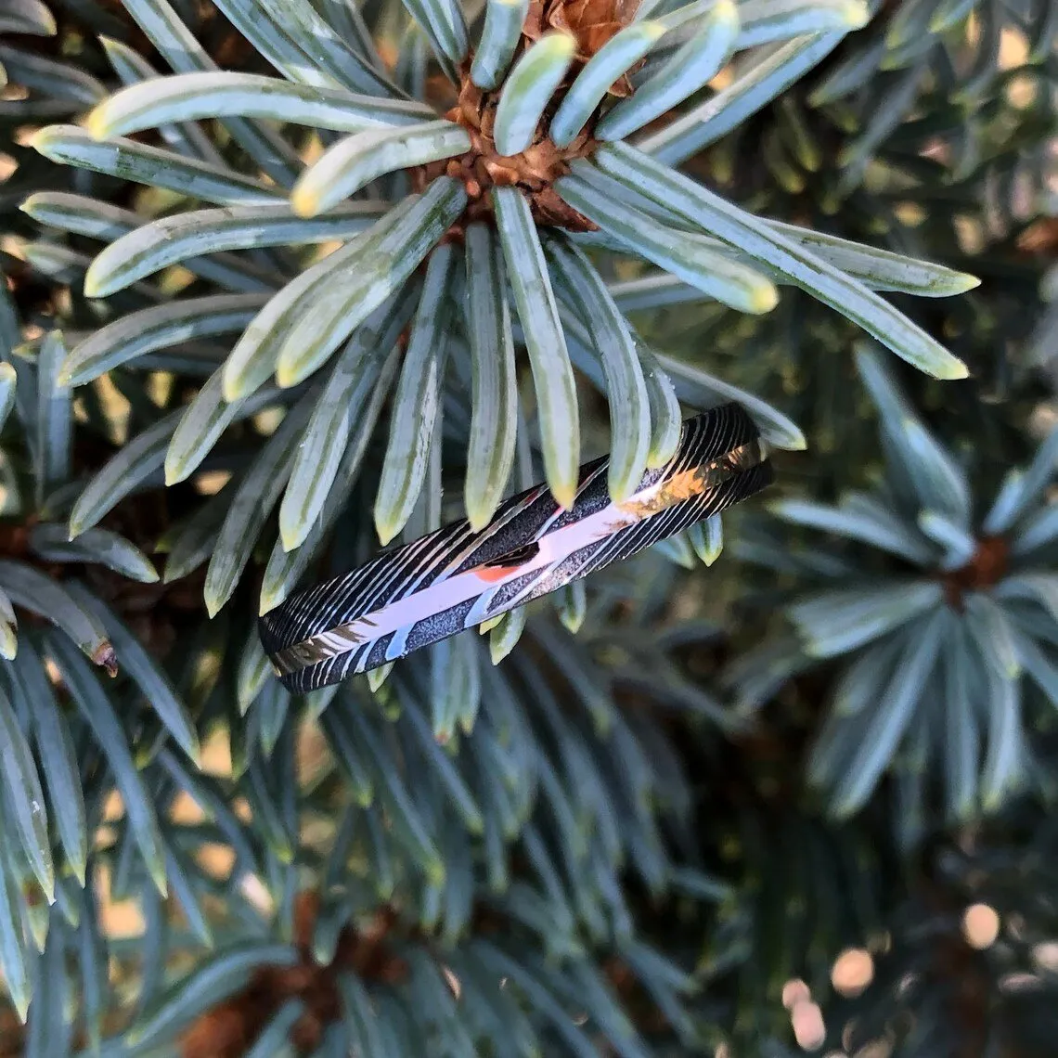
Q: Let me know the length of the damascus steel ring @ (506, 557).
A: 0.8in
